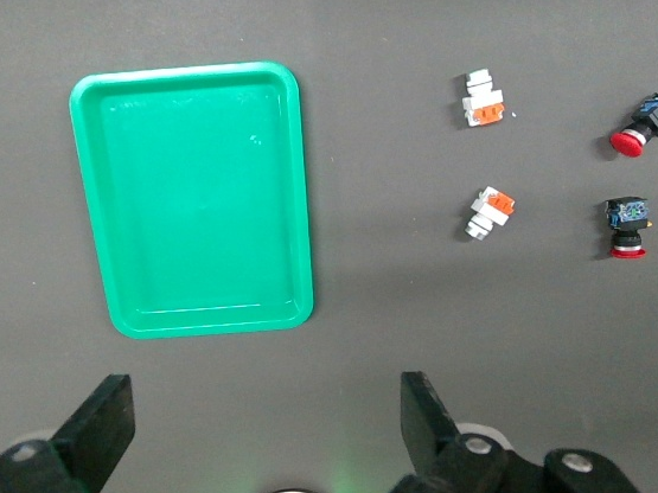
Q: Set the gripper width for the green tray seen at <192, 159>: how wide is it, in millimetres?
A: Maybe 265 mm.
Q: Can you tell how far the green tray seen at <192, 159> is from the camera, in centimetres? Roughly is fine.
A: Roughly 57 cm from the viewpoint.
